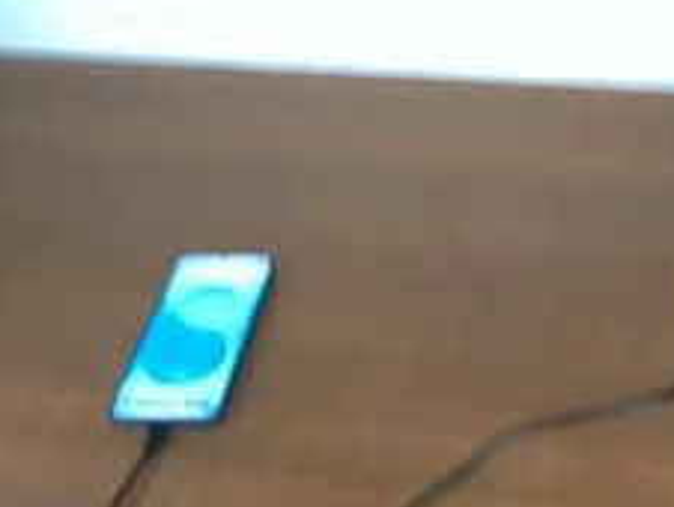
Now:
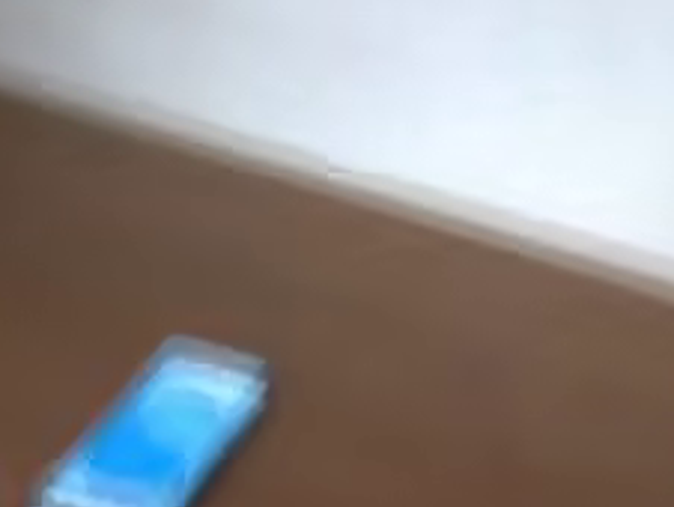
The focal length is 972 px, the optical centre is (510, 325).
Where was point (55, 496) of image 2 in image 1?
[130, 391]
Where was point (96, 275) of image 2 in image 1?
[89, 204]
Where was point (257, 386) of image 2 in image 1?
[261, 260]
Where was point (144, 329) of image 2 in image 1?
[150, 245]
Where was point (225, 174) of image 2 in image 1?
[168, 84]
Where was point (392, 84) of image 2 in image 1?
out of view
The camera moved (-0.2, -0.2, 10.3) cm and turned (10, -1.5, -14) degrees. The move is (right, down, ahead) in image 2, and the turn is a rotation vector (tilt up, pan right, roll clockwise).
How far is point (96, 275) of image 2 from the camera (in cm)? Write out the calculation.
Match in image 1: (89, 204)
Lens distortion: small
With the camera's turn undone = (89, 204) rotated by (-10, 1.5, 14) degrees = (145, 280)
Parallax in x = 145 − 96 = 49 px
Pixels from centre = 145 − 510 = -365 px
Depth = (focal length × move right − pixels from centre × move ahead) ÷ parallax = (972 × (-0.2) − (-365) × 10.3) ÷ 49 = (-194.4 − (-3759.5)) ÷ 49 = 3565.1 ÷ 49 = 72.8 cm
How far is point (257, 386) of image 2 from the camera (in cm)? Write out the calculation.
Match in image 1: (261, 260)
Lens distortion: small
With the camera's turn undone = (261, 260) rotated by (-10, 1.5, 14) degrees = (290, 373)
Parallax in x = 290 − 257 = 33 px
Pixels from centre = 290 − 510 = -220 px
Depth = (focal length × move right − pixels from centre × move ahead) ÷ parallax = (972 × (-0.2) − (-220) × 10.3) ÷ 33 = (-194.4 − (-2266)) ÷ 33 = 2071.6 ÷ 33 = 62.8 cm
